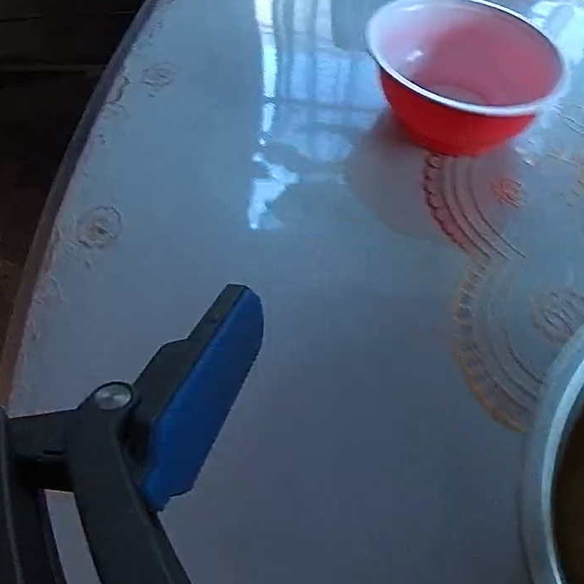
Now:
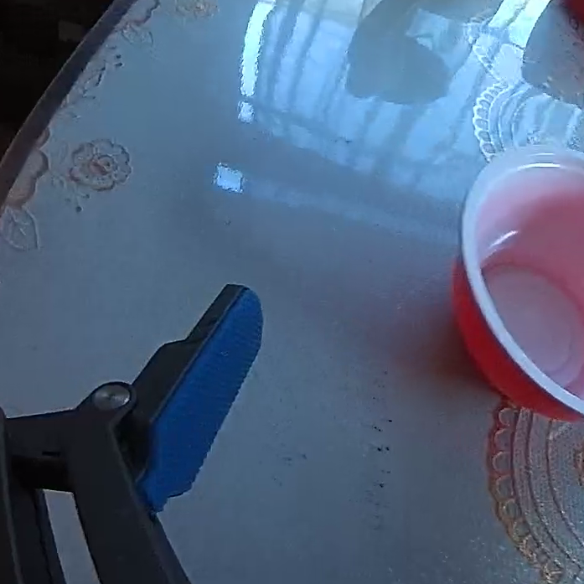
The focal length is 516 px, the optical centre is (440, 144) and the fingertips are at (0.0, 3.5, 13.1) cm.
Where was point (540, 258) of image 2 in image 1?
[456, 76]
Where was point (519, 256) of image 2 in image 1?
[440, 77]
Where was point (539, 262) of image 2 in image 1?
[457, 78]
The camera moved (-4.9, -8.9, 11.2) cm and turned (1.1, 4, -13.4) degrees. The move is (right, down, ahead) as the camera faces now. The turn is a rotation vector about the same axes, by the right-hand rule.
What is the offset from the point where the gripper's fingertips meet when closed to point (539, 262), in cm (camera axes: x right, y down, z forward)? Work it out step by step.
Same point in image 1: (457, 78)
Lens distortion: small
Without the rotation = (457, 78) rotated by (-1.1, -4, 13.4) degrees = (435, 90)
Parallax in y = 90 − 262 = -172 px
Pixels from centre = 90 − 144 = -54 px
Depth = (focal length × move down − pixels from centre × move ahead) ÷ parallax = (516 × (-8.9) − (-54) × 11.2) ÷ (-172) = (-4592.4 − (-604.8)) ÷ (-172) = -3987.6 ÷ (-172) = 23.2 cm
Right of the camera ≈ 4.5 cm
Down from the camera ≈ 5.5 cm
From the fingertips = (right, down, depth) − fingertips = (4.5, 5.5, 23.2) − (0.0, 3.5, 13.1) = (4.5, 2.0, 10.1) cm
Between the fingers? no
